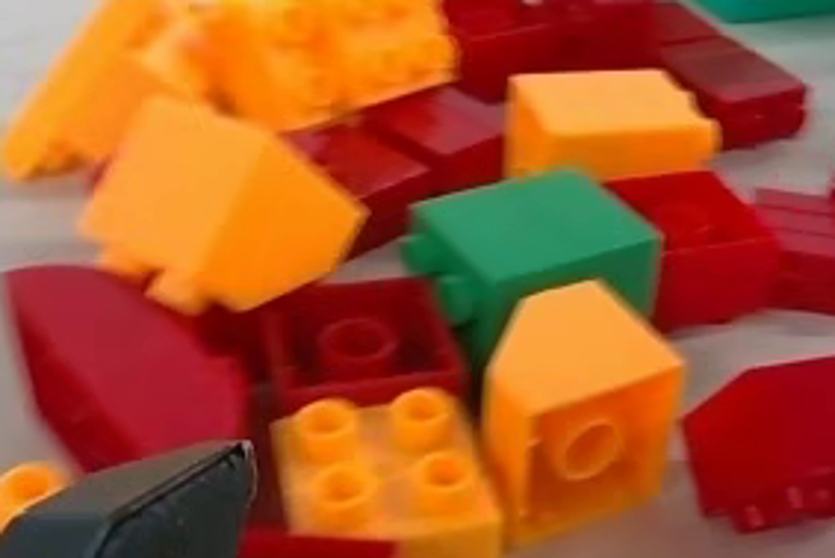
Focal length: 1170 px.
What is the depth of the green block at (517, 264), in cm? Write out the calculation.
Actual span: about 4.1 cm
Opposite edges: (437, 288), (650, 227)
Span in the image = sqrt((650 - 437)^2 + (288 - 227)^2) = 222 px
Depth = focal length * actual span / span in the image = 1170 * 4.1 / 222 = 21.6 cm
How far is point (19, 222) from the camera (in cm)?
25.1
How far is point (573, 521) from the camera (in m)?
0.198
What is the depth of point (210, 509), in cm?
9.0
